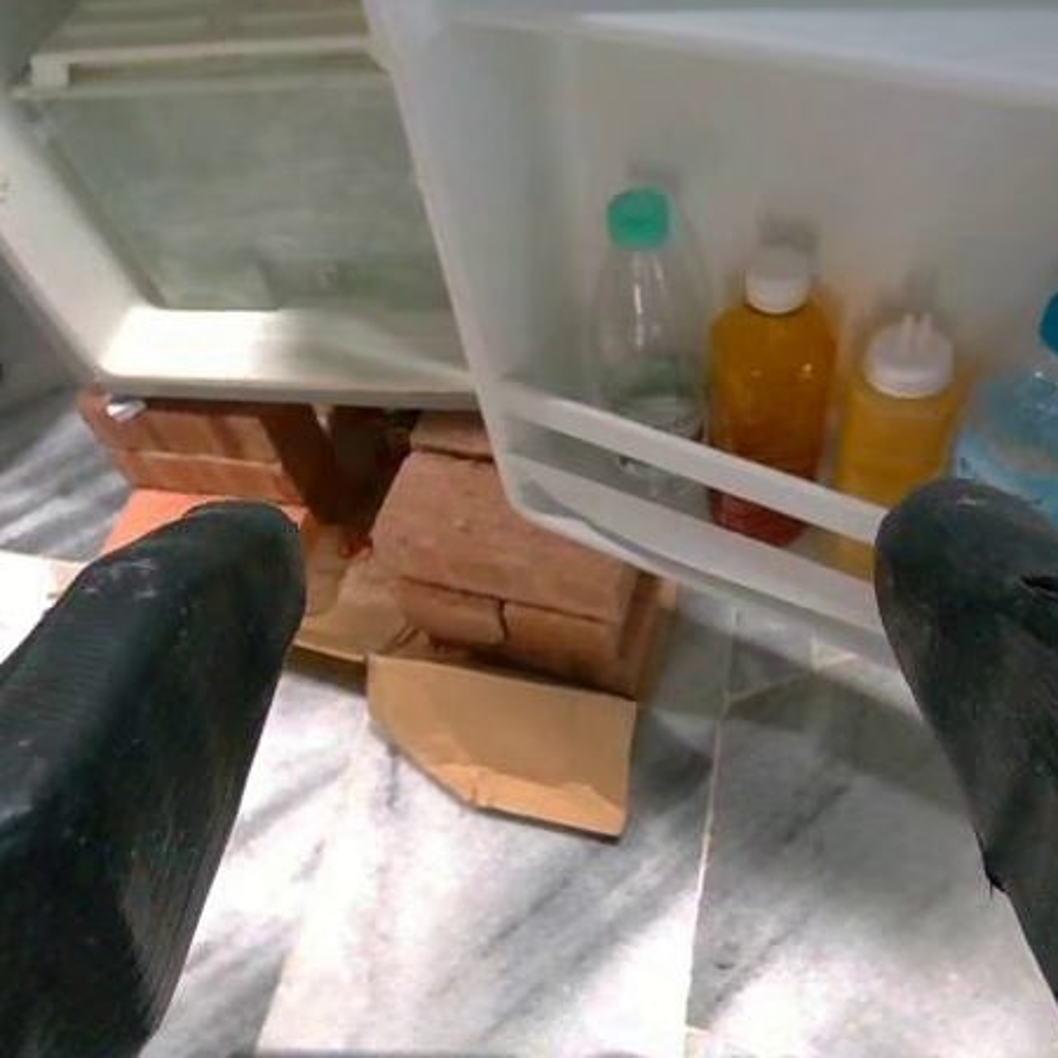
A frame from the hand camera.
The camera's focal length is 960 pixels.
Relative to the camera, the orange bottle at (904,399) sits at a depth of 43.4 centimeters.
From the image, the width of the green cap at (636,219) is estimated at 3.0 centimeters.
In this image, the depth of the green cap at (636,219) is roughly 45.3 centimeters.
